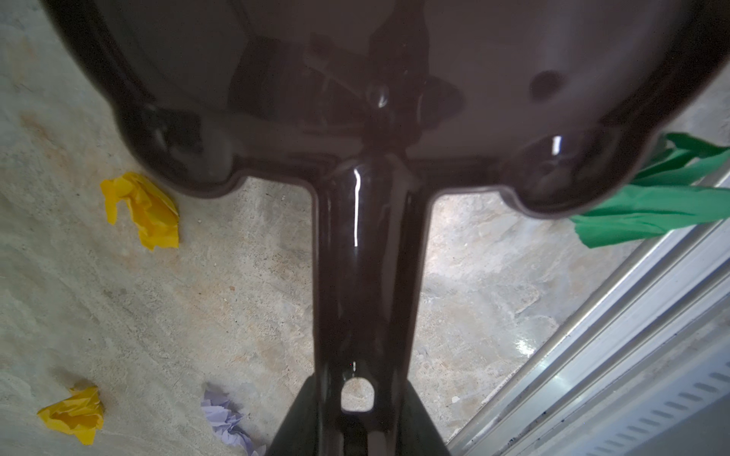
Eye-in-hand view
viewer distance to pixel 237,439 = 25 centimetres
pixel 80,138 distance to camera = 13 centimetres
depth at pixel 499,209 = 13 centimetres
